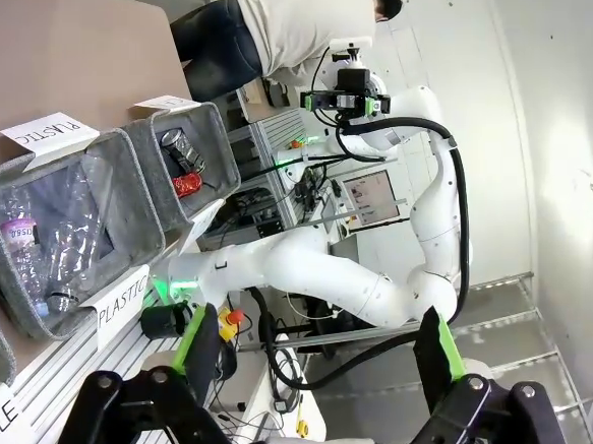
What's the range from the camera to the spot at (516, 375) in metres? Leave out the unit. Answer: 2.62
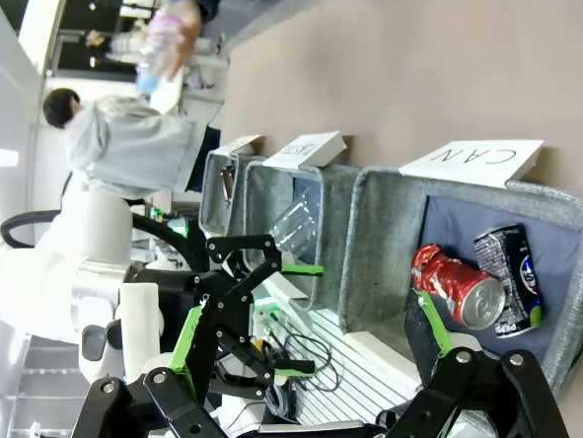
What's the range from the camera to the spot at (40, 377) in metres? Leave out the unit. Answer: 2.91
